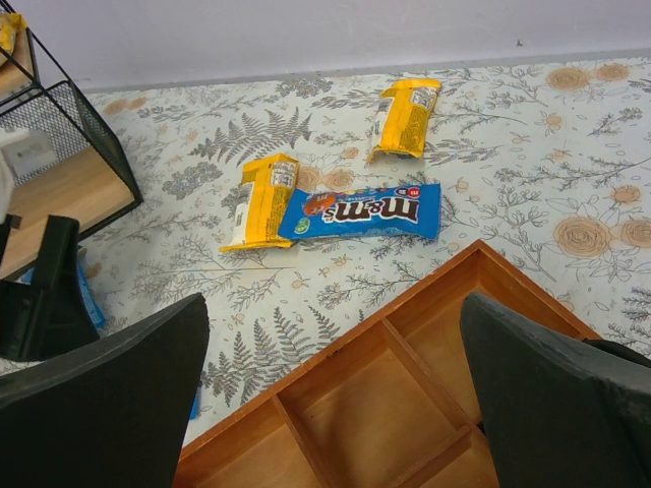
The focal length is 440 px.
Ranking the spot at (86, 427) and the spot at (247, 57) by depth, the farther comes out as the spot at (247, 57).
In this image, the depth of the spot at (391, 210) is roughly 36.7 centimetres.
Comparing how far the spot at (357, 442) and the spot at (459, 226) are from the camera, the farther is the spot at (459, 226).
The distance between the lens and the spot at (371, 359) is 31.1 centimetres.
